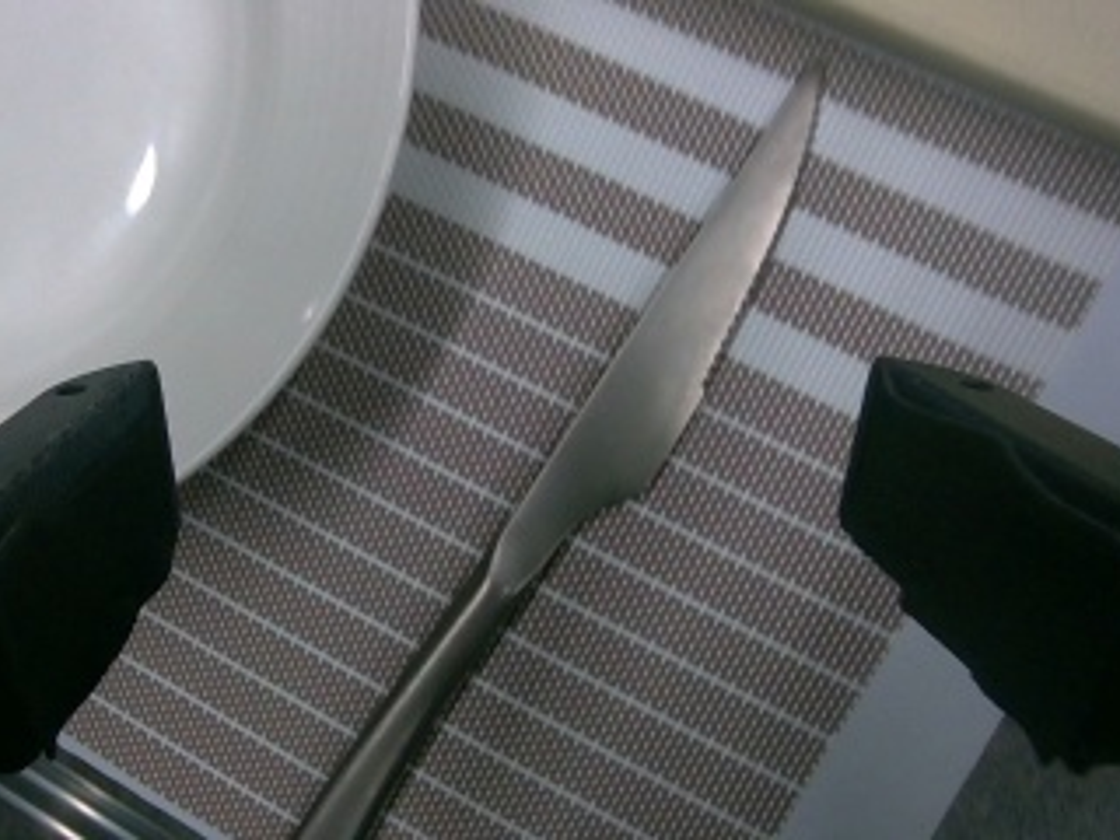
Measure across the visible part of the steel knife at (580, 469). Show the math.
Real size ~ 1.8 cm
Endpoints: (554, 452), (624, 498)
Size in the image = sqrt((624 - 554)**2 + (498 - 452)**2) = 84 px
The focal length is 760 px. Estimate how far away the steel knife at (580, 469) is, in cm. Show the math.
Distance from the camera = focal length * real size / size in the image = 760 * 1.8 / 84 = 16.3 cm
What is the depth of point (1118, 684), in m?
0.063
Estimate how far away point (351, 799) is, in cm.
17.5
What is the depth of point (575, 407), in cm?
16.9
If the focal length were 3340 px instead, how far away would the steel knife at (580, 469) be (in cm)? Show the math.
Distance from the camera = focal length * real size / size in the image = 3340 * 1.8 / 84 = 71.6 cm
